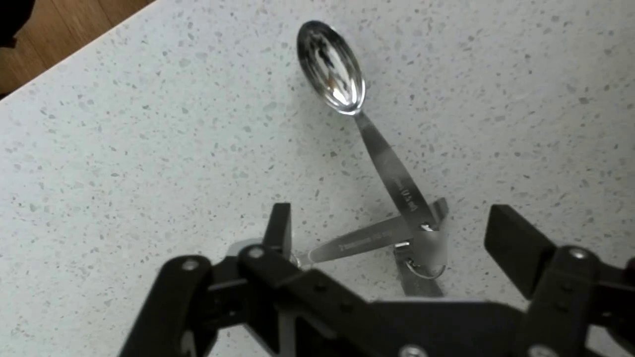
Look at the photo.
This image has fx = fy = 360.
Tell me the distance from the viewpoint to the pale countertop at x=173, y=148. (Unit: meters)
~0.22 m.
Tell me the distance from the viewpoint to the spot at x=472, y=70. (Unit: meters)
~0.19 m.
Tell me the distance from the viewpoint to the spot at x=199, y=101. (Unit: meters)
~0.21 m.
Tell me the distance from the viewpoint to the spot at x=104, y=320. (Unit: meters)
~0.25 m.
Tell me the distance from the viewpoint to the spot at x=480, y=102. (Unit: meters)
~0.19 m.
